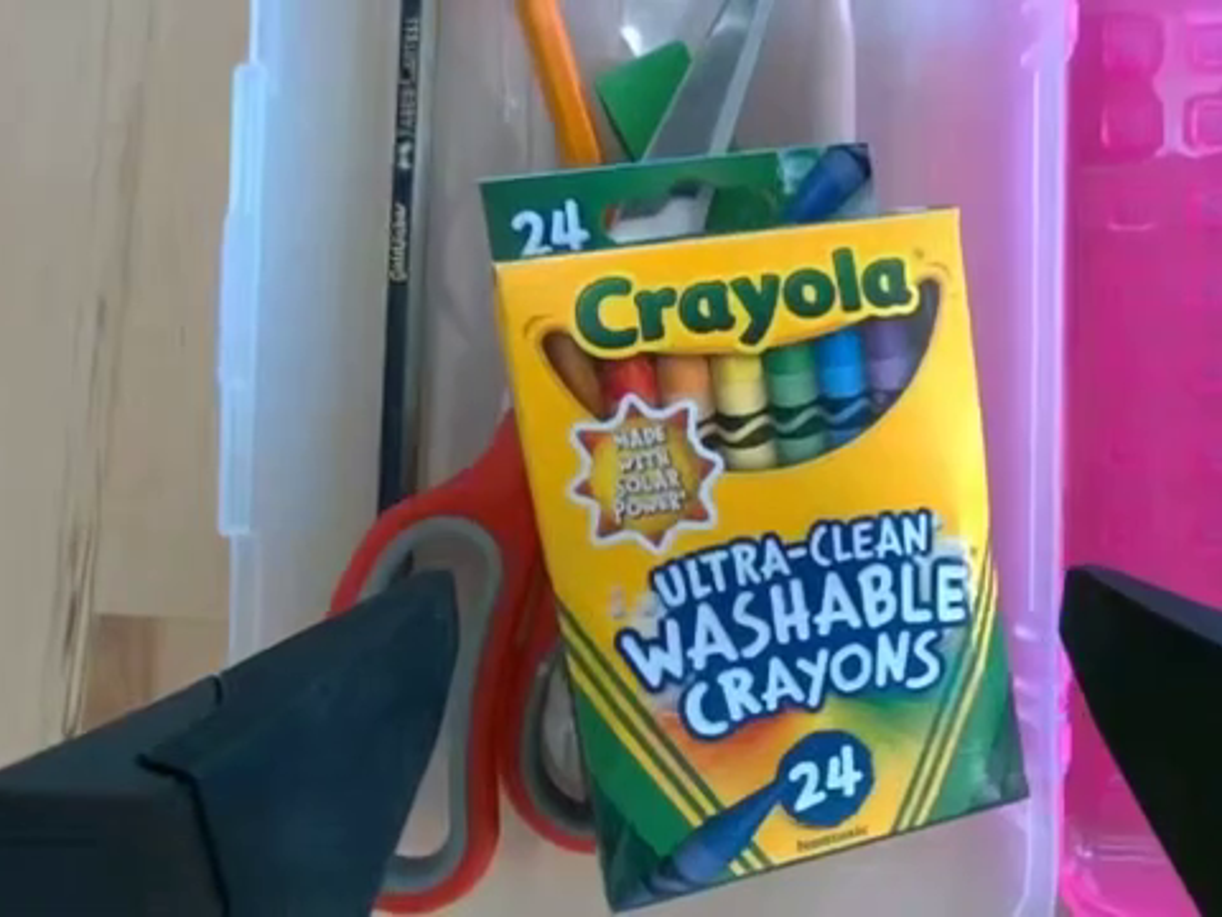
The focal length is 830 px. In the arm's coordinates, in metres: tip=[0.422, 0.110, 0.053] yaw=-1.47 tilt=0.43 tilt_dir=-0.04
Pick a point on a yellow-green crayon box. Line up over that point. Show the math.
Yellow-green crayon box: pixel (775, 582)
Spot straight below the gripper: (758, 595)
Gap right in the picture ≈ 0.002 m
Gap up in the picture ≈ 0.002 m
Picture right, in the arm's axes = (cos(yaw), sin(yaw)) = (cos(-1.47), sin(-1.47)) = (0.101, -0.995)
Picture up, in the arm's axes = (-sin(yaw), cos(yaw)) = (0.995, 0.101)
Move = gap right * picture right + gap up * picture up = 0.002 * (0.101, -0.995) + 0.002 * (0.995, 0.101) = (0.002, -0.002) m
New position = tip + move = (0.422, 0.110) + (0.002, -0.002) = (0.424, 0.108) m
Length of the move = sqrt(0.002^2 + (-0.002)^2) = 0.003 m
Lined up to begin with (within 0.02 m)? 0.003 < 0.02, so yes
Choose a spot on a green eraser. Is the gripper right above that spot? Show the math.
Green eraser: pixel (640, 85)
Spot straight below the gripper: (758, 595)
Gap right in the picture ≈ -0.018 m
Gap up in the picture ≈ 0.094 m
Picture right, in the arm's axes = (cos(yaw), sin(yaw)) = (cos(-1.47), sin(-1.47)) = (0.101, -0.995)
Picture up, in the arm's axes = (-sin(yaw), cos(yaw)) = (0.995, 0.101)
Move = gap right * picture right + gap up * picture up = -0.018 * (0.101, -0.995) + 0.094 * (0.995, 0.101) = (0.092, 0.027) m
New position = tip + move = (0.422, 0.110) + (0.092, 0.027) = (0.514, 0.137) m
Length of the move = sqrt(0.092^2 + 0.027^2) = 0.096 m
Lined up (within 0.02 m)? 0.096 >= 0.02, so no
